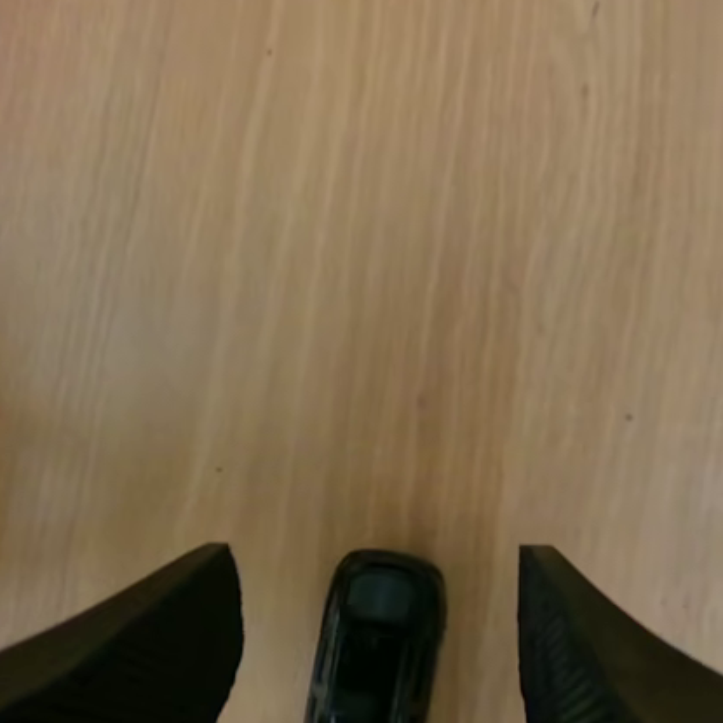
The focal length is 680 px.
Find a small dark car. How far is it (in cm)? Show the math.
Position in the image: (387, 608)
Edges: (314, 670), (431, 692)
Size in pixels = √((431 - 314)² + (692 - 670)²) = 119 px
Physical size ≈ 2.6 cm
Depth = focal length · physical size / size in pixels = 680 · 2.6 / 119 = 14.9 cm
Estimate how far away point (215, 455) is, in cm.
17.3
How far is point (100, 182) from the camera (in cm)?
18.0
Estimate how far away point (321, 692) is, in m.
0.147
